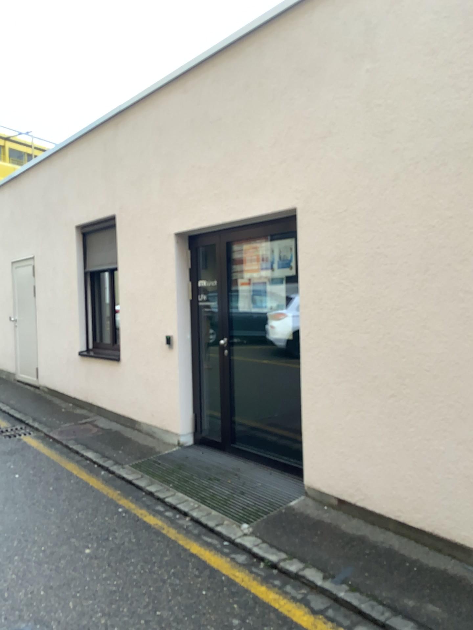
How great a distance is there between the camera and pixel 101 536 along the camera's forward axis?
346 cm

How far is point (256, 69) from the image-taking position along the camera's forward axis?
4164mm

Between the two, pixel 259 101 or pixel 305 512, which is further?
pixel 259 101

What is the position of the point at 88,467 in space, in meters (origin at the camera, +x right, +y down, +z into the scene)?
(-1.36, 1.48, 4.78)

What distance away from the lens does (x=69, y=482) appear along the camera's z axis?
441 cm

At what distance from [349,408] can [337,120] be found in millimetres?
1984

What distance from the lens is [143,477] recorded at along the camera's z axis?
4.50 metres

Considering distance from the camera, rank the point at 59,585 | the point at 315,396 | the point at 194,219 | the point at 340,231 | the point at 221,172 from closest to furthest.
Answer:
the point at 59,585 → the point at 340,231 → the point at 315,396 → the point at 221,172 → the point at 194,219

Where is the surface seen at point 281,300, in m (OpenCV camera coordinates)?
(0.38, -0.07, 4.34)

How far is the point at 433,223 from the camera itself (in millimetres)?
3045

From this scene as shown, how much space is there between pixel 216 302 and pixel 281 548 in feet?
7.77

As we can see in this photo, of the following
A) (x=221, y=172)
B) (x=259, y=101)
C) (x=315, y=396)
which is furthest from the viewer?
(x=221, y=172)

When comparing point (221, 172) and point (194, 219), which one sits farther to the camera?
point (194, 219)

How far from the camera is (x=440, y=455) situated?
10.0ft

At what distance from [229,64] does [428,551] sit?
3.96 meters

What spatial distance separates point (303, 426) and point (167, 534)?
1237mm

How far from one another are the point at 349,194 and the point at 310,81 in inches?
36.4

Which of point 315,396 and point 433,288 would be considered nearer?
point 433,288

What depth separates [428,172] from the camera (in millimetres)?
3055

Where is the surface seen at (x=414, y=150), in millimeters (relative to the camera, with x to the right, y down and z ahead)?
(1078, -955, 3125)

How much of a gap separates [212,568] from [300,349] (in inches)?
63.6

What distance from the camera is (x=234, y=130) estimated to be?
441 cm

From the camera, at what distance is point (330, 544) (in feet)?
10.6
